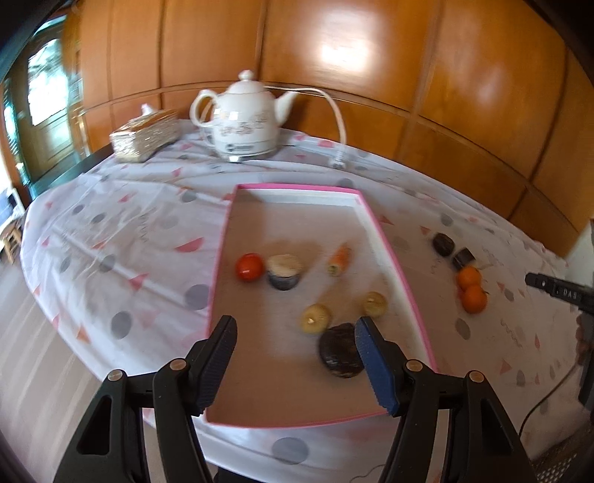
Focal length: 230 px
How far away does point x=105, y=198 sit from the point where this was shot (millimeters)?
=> 328 mm
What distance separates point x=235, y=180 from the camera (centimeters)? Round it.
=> 37 cm
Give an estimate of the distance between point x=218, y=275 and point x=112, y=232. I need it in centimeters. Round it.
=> 23 cm
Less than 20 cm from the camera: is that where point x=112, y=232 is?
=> no
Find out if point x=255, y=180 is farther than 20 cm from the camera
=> yes
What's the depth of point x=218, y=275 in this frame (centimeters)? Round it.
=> 21 cm
